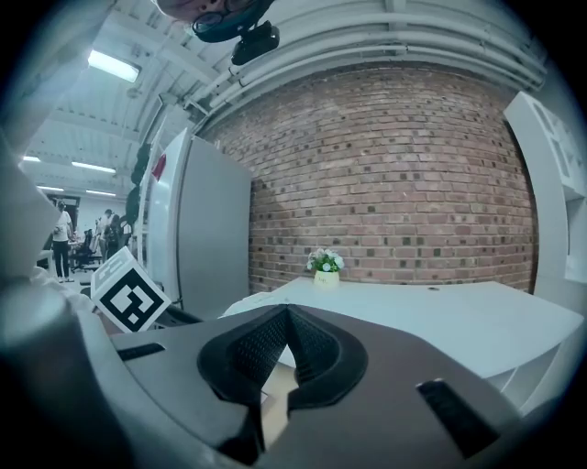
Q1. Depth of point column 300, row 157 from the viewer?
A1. 83.7 cm

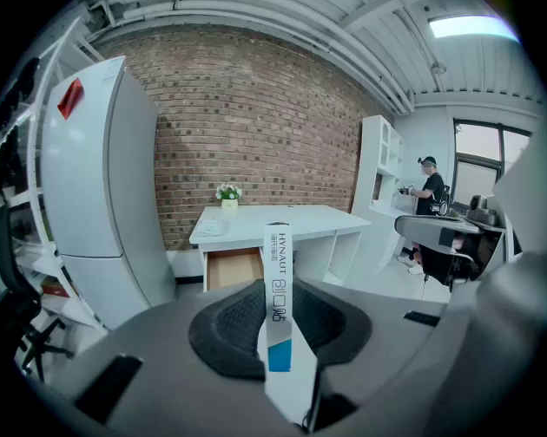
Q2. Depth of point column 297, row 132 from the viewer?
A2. 104.5 cm

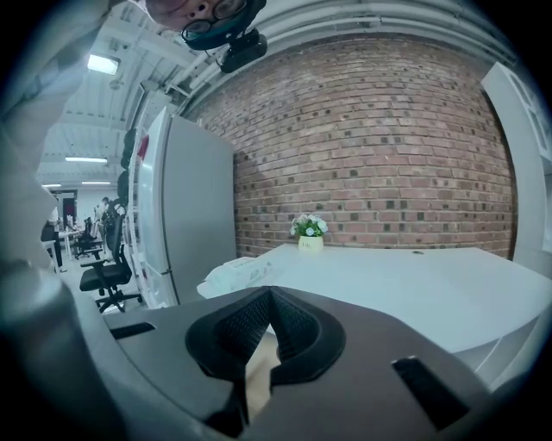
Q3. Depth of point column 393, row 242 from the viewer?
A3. 52.7 cm

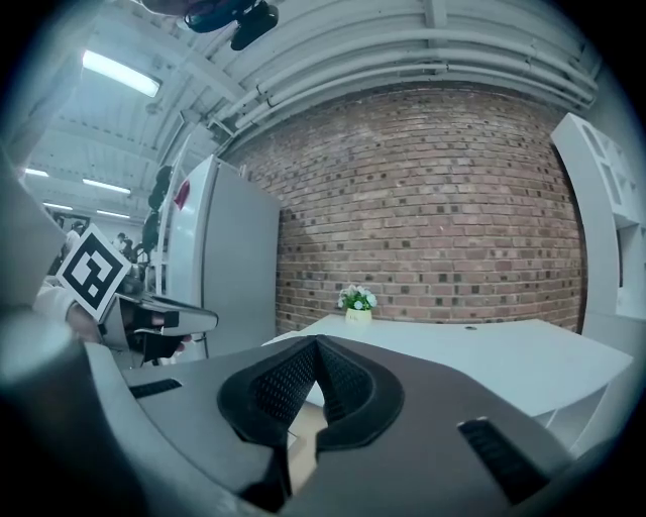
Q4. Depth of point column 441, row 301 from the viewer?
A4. 61.6 cm

